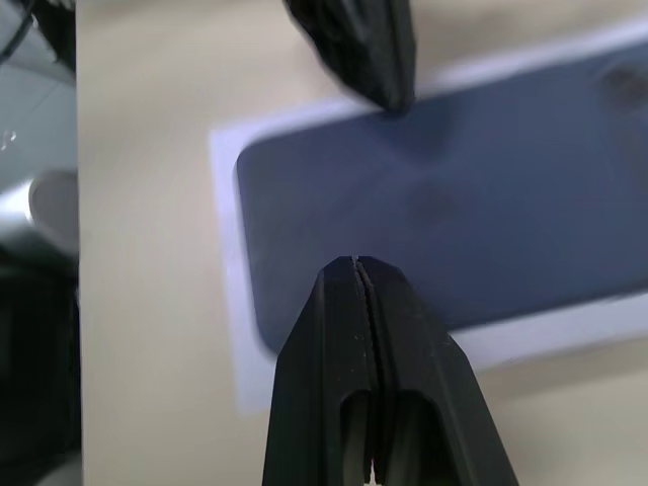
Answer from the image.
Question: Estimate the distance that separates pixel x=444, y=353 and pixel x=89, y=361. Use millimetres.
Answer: Around 127 mm.

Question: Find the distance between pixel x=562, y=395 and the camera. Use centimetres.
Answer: Around 10.4 cm.

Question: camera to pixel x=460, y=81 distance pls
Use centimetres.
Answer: Around 13.6 cm.

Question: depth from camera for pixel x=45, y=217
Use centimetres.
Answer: Around 29.4 cm.

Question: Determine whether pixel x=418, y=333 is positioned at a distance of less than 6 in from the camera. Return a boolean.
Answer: True

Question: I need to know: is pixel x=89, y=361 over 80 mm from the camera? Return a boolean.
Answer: True

